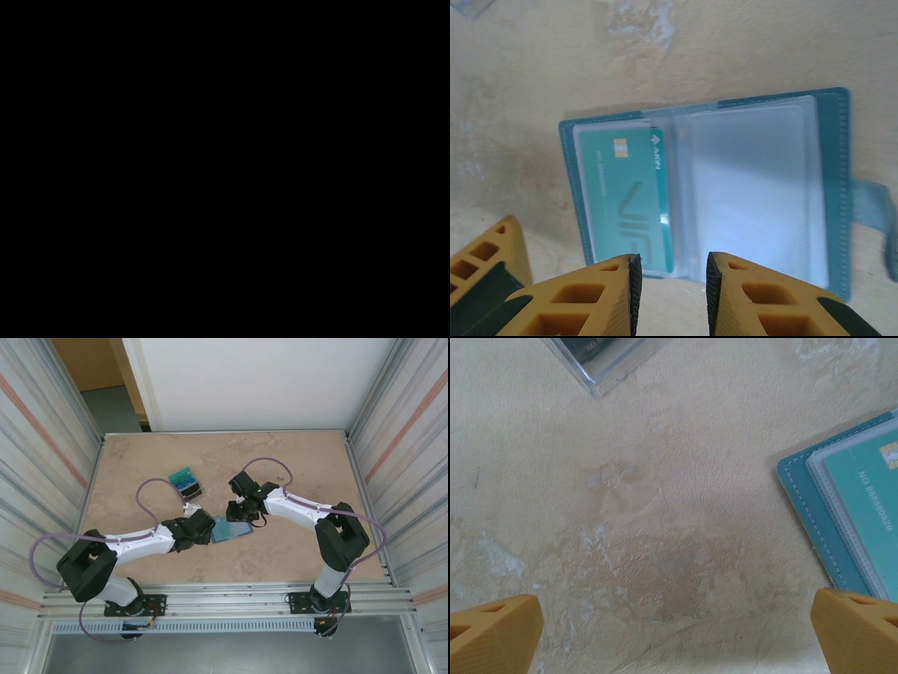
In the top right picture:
> left or right for the card holder at pixel x=837, y=174
A) left B) right
B
> find the forward offset of the teal credit card at pixel x=629, y=202 from the fingertips along the gripper's axis
A) 3.8 centimeters B) 6.7 centimeters
B
> How far forward of the tool tip is the card holder at pixel x=837, y=174, along the tool axis?
A) 3.3 centimeters B) 6.5 centimeters C) 4.6 centimeters
C
> left or right of the gripper, the teal credit card at pixel x=629, y=202?
A) left B) right
A
> need the TCP aimed at the card holder at pixel x=837, y=174, camera frame up or down?
A) up B) down
A
